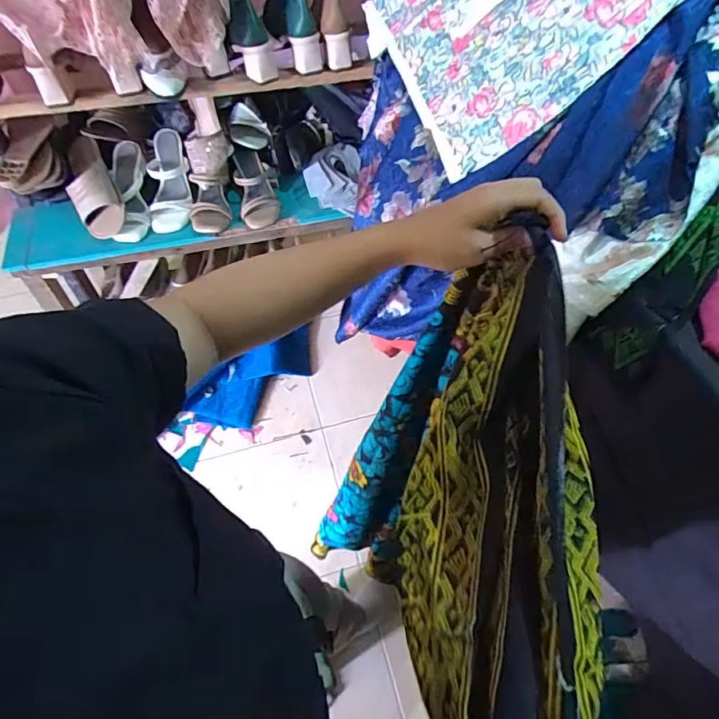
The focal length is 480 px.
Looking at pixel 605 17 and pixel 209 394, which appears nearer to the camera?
pixel 605 17

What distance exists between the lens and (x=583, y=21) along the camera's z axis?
0.628 m

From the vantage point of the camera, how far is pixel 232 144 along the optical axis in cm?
109.8

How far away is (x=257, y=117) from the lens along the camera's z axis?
1.113m

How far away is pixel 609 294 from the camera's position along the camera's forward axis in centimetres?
63.1

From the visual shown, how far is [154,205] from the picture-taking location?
1.059 m

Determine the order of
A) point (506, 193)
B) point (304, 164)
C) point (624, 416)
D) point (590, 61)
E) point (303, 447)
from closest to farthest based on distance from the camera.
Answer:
1. point (506, 193)
2. point (590, 61)
3. point (624, 416)
4. point (304, 164)
5. point (303, 447)

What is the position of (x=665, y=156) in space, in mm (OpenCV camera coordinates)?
(378, -251, 592)

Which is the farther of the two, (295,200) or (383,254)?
(295,200)

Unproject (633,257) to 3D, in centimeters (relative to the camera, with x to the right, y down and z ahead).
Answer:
(35.1, -13.0, 61.3)

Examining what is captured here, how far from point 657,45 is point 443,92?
0.275 meters

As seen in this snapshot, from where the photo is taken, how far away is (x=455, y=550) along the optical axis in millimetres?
365

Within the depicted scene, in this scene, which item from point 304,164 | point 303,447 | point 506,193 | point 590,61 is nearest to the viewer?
point 506,193

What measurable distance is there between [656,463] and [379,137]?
0.655 meters

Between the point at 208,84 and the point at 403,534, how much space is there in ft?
3.042

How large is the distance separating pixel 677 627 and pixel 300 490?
93.9 centimetres

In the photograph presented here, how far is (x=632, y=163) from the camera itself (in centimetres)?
60.2

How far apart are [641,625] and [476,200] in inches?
38.86

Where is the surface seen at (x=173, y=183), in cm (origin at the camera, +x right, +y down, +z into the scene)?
(-41.1, -38.9, 105.9)

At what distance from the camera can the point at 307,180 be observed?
1076 mm

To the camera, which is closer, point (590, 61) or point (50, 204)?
point (590, 61)

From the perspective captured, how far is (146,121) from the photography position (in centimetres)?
111.8

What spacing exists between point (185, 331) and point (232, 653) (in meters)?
0.265
